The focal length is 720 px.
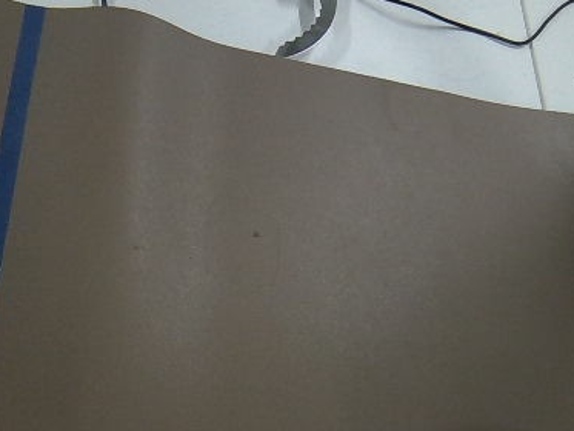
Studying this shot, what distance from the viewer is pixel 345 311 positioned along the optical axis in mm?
349

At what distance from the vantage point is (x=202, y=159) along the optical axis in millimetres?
364

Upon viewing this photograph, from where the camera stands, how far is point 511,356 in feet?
1.210

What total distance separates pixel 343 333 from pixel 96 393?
12.0 cm

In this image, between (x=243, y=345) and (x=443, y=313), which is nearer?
(x=243, y=345)

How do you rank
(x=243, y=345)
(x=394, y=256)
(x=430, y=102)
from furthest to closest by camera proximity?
1. (x=430, y=102)
2. (x=394, y=256)
3. (x=243, y=345)

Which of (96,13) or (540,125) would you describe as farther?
(540,125)

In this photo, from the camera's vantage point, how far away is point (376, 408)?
32.9 cm

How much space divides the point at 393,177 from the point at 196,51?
12.7cm

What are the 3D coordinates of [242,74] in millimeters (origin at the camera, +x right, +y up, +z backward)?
(-25, 77, -399)

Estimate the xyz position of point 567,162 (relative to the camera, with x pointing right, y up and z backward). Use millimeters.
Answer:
(171, 32, -447)

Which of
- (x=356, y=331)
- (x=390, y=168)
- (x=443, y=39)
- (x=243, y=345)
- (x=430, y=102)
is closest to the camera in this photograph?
(x=243, y=345)

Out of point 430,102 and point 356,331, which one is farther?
point 430,102

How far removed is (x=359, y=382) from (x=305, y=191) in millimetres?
103

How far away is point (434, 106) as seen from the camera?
0.435 metres

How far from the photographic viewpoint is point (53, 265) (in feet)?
1.022

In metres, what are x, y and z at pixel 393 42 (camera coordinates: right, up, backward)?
(0.088, 0.143, -0.611)

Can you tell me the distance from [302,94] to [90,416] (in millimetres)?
212

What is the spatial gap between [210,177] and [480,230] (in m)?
0.154

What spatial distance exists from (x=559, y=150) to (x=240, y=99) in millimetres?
202

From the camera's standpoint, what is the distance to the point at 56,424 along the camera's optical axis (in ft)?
0.917

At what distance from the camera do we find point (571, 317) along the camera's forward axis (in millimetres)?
393

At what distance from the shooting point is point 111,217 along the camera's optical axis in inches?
13.06
